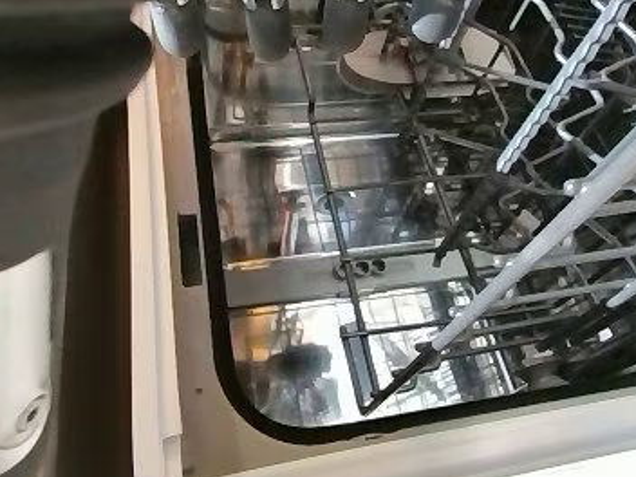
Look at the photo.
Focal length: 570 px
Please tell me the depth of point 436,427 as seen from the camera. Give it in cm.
Point 436,427 sits about 24.6 cm away.
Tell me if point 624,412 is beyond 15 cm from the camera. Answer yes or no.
Yes.
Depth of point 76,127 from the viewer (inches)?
Depth: 2.4 in.
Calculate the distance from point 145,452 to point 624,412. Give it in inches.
roughly 7.8 in
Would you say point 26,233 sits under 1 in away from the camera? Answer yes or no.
No.
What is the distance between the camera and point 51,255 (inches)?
2.7 in.
